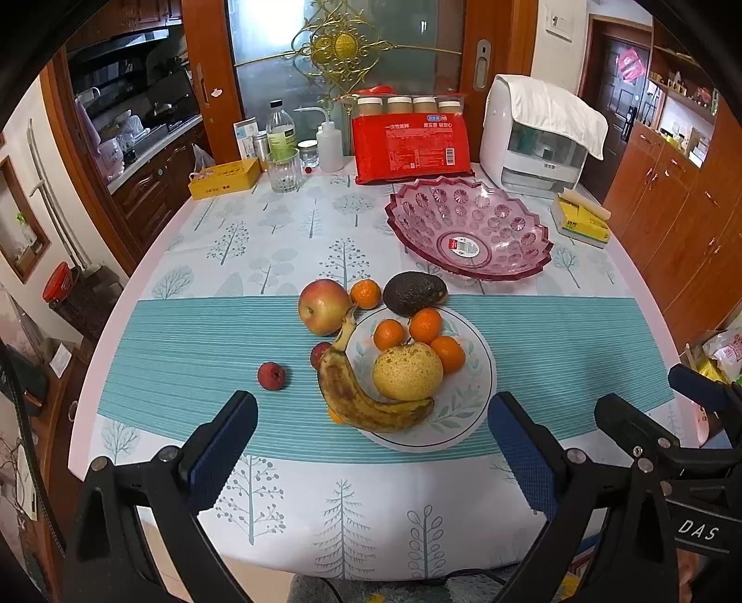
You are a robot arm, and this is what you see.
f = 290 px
2 centimetres of clearance, enough for the tangerines at (425, 325)?

No

Which is the far one, the tangerines at (425, 325) or the banana at (367, 406)? Use a full sentence.

In this photo, of the tangerines at (425, 325) and the banana at (367, 406), the more distant one is the tangerines.

I need to know which is nearer the camera, the apple at (323, 306) or the desk at (557, 297). Use a full sentence.

Between the apple at (323, 306) and the desk at (557, 297), the one closer to the camera is the apple.

Looking at this photo, what's the depth of the white plate at (480, 371)? Use a full sentence.

From where the picture was taken, the white plate at (480, 371) is about 33.3 centimetres away.

I want to know how far the white plate at (480, 371) is from the desk at (557, 297). Use a full sentence.

distance from the white plate at (480, 371) to the desk at (557, 297) is roughly 21.3 centimetres

